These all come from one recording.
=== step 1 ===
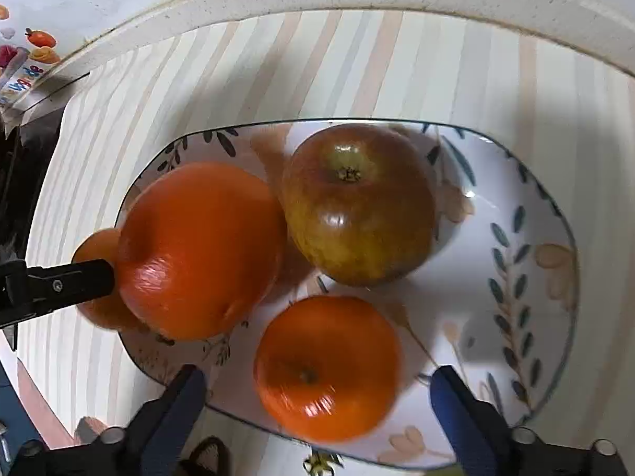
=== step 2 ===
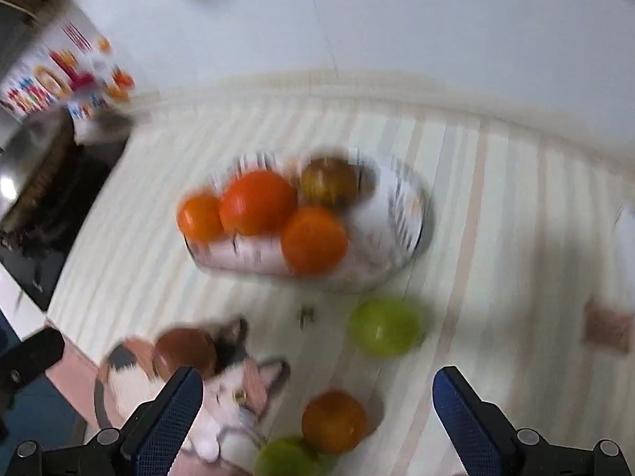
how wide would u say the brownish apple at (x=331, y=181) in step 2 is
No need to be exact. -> Somewhere near 6 centimeters.
